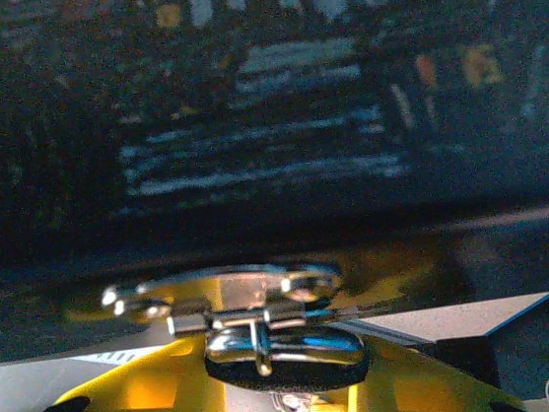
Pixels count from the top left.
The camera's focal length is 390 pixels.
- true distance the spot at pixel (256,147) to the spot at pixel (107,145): 0.8 in
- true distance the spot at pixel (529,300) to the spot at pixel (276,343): 26.1 in
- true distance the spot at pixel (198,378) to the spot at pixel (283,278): 1.2 in
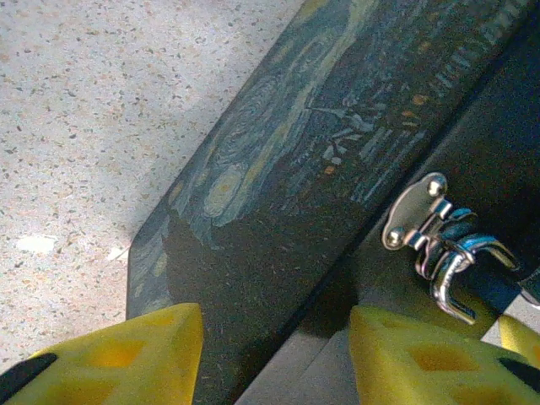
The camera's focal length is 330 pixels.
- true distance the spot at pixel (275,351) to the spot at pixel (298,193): 1.8 in
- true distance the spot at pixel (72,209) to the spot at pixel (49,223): 0.7 in
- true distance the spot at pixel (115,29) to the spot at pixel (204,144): 3.4 in
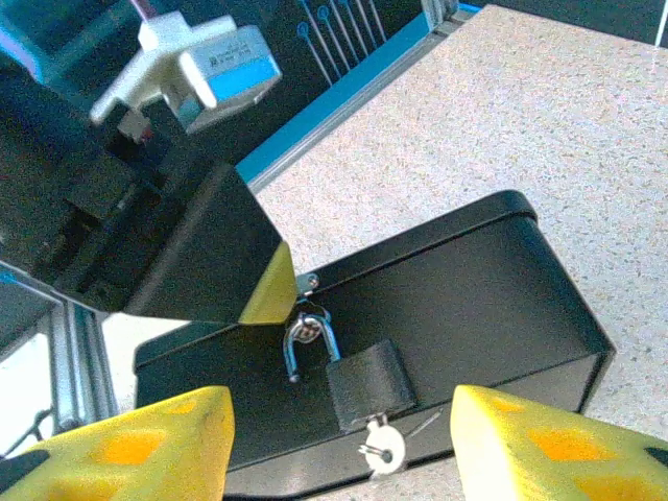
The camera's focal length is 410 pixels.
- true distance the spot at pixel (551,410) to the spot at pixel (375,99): 21.5 in
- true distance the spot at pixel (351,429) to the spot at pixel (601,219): 12.1 in
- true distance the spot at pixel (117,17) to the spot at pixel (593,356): 21.6 in
